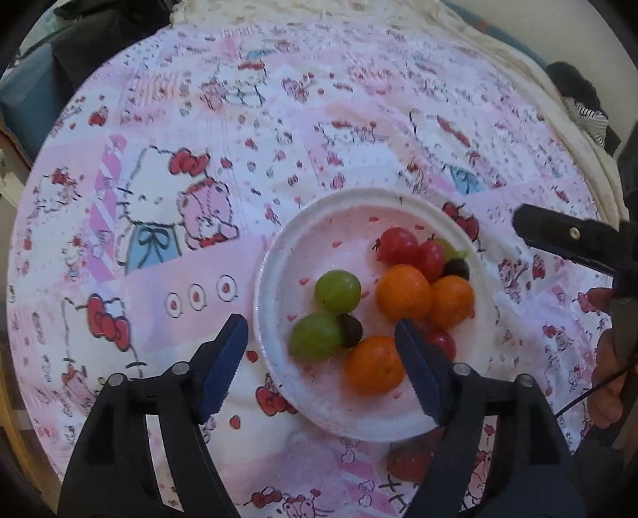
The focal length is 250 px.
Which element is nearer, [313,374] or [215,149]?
[313,374]

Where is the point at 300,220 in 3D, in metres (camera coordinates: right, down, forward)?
(-0.015, -0.026, 0.181)

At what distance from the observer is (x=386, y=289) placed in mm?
163

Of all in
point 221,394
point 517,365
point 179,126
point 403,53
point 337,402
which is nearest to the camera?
point 221,394

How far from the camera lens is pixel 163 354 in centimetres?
14.0

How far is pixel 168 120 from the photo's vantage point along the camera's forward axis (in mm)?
206

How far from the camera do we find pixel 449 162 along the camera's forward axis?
0.25 metres

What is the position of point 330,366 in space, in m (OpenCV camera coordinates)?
(0.007, 0.079, 0.161)

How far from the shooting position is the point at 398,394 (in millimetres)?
159

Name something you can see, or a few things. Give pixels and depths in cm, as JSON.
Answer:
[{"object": "white plate", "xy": [279, 255], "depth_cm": 17.0}, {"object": "orange fruit", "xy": [374, 365], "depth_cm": 13.9}, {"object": "small dark grape", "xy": [352, 330], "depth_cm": 15.8}, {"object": "pink cartoon-print cloth", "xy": [239, 120], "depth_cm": 22.5}]

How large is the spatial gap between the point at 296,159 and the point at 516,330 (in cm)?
27.2

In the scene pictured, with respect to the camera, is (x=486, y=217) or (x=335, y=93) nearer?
(x=486, y=217)

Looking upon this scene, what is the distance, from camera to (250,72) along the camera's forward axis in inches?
10.50

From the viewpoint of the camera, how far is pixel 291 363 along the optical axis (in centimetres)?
14.7

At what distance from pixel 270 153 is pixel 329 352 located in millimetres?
178

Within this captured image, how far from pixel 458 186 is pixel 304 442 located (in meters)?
0.28

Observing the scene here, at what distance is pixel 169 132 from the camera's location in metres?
0.20

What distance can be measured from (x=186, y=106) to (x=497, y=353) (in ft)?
1.38
